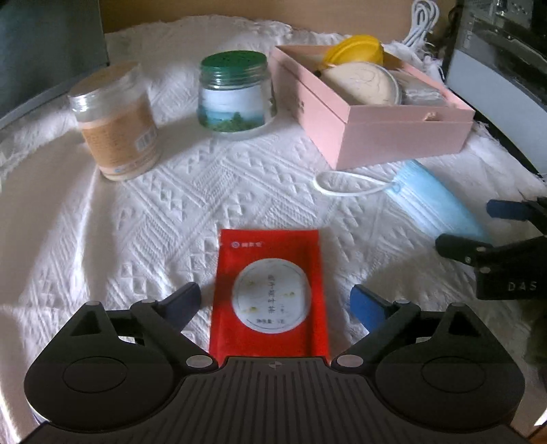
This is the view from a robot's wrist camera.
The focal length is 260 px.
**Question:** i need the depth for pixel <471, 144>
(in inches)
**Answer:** ~10.7 in

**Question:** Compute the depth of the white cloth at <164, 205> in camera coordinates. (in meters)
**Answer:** ~0.201 m

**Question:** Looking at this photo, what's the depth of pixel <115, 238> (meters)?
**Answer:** ~0.180 m

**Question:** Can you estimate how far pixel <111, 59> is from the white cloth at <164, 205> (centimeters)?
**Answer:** ~26.8 cm

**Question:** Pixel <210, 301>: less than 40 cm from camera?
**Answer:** yes

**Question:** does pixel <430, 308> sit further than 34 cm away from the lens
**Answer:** no

